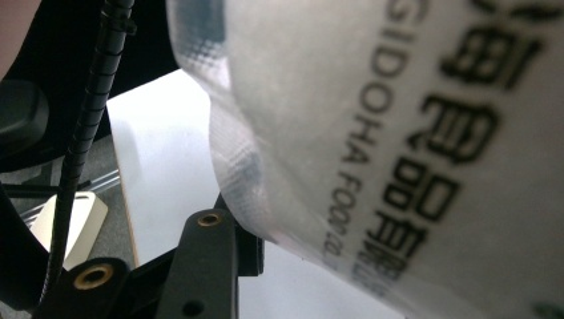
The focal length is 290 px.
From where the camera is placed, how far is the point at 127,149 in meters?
0.294

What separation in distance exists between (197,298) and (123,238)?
1.149 meters

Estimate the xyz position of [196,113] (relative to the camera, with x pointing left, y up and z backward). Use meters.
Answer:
(0.091, 0.049, -0.309)

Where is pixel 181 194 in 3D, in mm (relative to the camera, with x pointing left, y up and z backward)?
(85, -30, -247)

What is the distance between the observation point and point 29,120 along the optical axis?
0.181 m

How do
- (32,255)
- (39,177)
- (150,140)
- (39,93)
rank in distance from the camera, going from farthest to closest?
1. (39,177)
2. (150,140)
3. (32,255)
4. (39,93)

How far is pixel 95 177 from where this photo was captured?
1.214 m

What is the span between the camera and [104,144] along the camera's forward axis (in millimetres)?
1334

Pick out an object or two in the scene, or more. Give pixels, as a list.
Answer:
- bag (399, 133)

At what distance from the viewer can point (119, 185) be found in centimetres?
118.8

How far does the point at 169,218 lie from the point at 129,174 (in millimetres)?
73

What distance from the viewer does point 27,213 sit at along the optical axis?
42.70 inches

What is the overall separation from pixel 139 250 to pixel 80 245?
0.969m

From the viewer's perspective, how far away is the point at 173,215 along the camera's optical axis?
0.235 m

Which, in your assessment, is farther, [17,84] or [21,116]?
[17,84]

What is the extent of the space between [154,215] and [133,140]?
0.340ft

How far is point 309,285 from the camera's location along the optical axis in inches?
7.26
